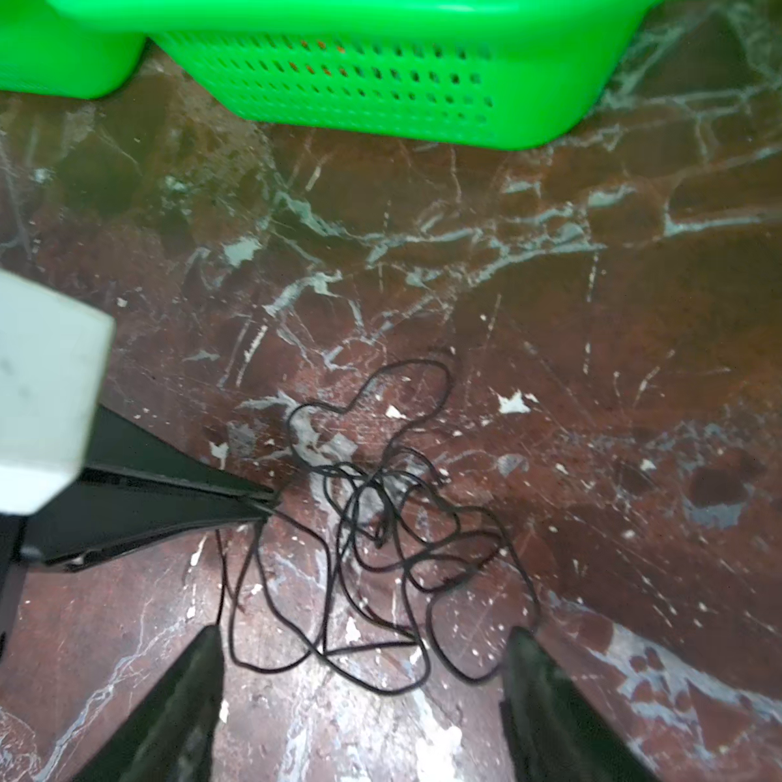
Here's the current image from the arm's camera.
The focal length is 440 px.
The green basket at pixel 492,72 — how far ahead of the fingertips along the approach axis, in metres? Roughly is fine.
Around 0.11 m to go.
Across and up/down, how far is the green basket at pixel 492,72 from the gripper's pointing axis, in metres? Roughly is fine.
It's 0.05 m right and 0.11 m up in the gripper's frame.
